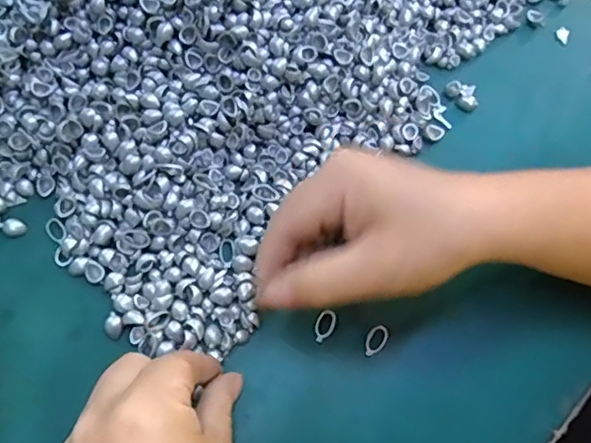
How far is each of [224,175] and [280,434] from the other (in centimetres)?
14.9

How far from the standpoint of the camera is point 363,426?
0.935 ft

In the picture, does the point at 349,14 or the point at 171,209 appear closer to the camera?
the point at 171,209

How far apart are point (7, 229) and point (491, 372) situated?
0.279 metres

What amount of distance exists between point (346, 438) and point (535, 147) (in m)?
0.220

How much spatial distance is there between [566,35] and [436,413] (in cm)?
28.0

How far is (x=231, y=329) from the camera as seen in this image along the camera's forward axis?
0.297 m

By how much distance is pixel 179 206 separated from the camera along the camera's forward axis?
0.317m

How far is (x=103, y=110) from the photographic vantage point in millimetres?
328

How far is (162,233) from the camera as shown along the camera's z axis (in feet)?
1.025

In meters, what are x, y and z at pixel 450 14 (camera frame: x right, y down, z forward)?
(0.108, -0.145, 0.393)

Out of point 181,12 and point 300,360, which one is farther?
point 181,12

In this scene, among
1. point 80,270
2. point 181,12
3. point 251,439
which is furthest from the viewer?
point 181,12

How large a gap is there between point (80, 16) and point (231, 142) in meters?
0.119

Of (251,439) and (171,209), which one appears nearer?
(251,439)

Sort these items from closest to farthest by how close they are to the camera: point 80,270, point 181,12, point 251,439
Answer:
1. point 251,439
2. point 80,270
3. point 181,12

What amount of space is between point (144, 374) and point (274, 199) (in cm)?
13.3

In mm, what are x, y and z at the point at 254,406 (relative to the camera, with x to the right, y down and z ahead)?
(-21, 95, 286)

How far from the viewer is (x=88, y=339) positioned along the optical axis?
0.295 m

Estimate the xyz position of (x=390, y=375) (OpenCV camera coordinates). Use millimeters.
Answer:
(50, 81, 295)

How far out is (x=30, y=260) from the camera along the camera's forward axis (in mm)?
313

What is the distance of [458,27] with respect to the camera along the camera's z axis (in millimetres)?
389

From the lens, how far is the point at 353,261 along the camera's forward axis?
24.1 cm
